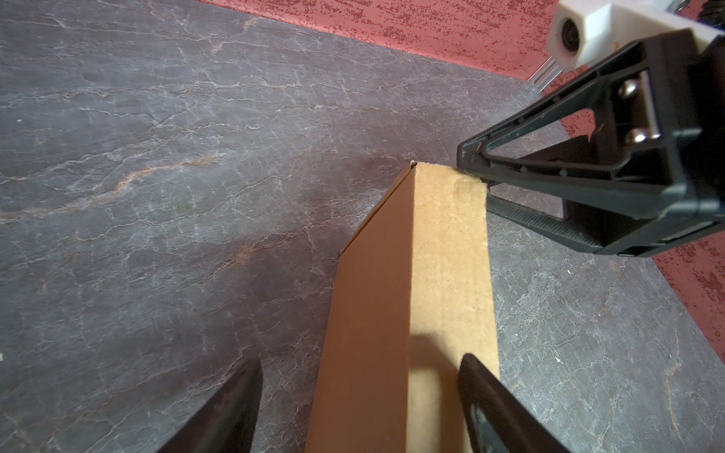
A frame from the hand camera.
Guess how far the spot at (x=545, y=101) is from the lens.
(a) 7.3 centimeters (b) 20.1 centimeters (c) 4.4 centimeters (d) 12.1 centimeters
d
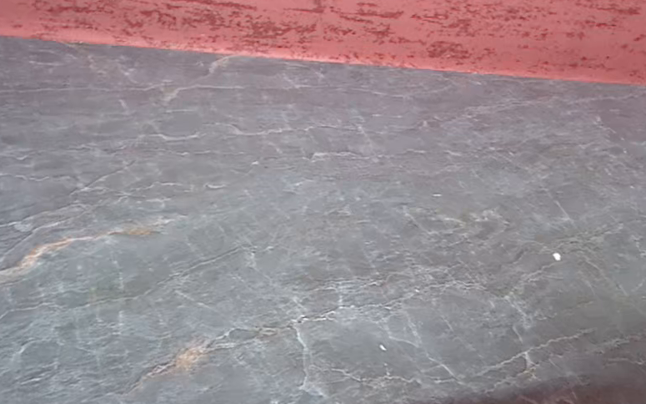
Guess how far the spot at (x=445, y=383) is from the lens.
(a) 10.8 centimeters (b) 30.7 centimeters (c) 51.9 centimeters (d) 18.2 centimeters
b
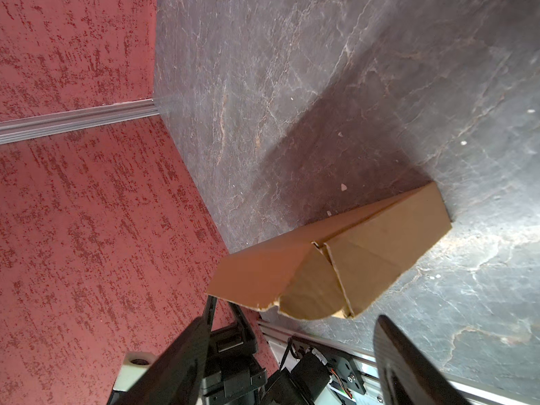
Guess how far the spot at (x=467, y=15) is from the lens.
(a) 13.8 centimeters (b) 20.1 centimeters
a
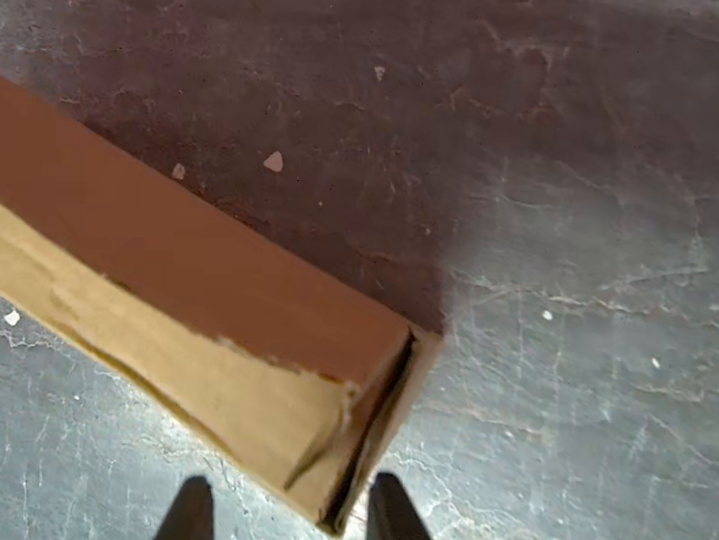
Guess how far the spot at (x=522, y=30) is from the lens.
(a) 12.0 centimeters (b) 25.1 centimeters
b
